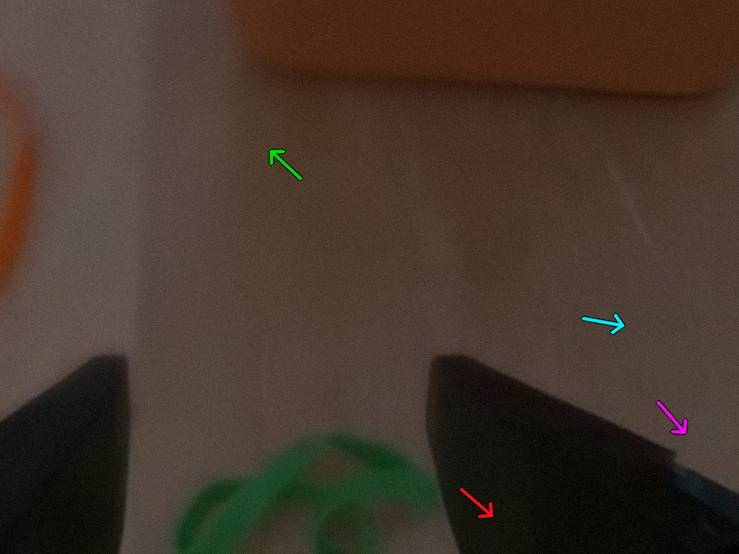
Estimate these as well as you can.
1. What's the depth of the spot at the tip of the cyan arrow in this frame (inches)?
8.1 in
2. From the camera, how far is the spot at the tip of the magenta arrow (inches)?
7.6 in
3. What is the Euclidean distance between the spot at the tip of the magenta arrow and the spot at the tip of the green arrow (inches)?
4.5 in
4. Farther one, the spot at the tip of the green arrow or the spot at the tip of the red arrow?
The spot at the tip of the green arrow
